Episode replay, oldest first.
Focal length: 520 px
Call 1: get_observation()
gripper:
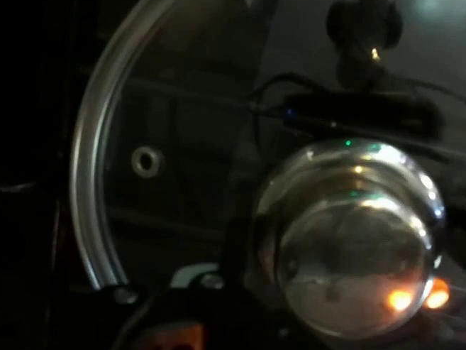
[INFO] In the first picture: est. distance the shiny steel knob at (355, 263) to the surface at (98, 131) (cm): 10.1
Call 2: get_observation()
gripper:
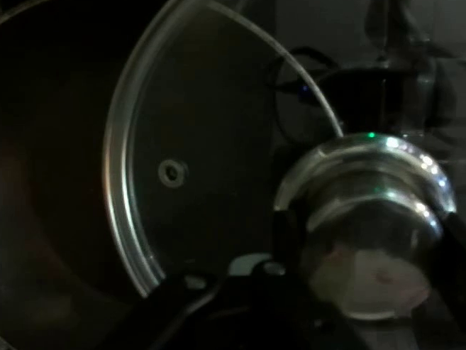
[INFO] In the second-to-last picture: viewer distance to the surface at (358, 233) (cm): 14.6
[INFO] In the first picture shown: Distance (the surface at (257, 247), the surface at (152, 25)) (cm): 8.1
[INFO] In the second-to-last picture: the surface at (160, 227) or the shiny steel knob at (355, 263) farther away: surface at (160, 227)
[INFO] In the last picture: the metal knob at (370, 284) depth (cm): 15.0
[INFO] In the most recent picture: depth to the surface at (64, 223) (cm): 28.6
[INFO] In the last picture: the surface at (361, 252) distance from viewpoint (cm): 14.8
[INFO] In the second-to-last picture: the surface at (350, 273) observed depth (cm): 14.9
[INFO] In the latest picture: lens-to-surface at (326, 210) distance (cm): 15.2
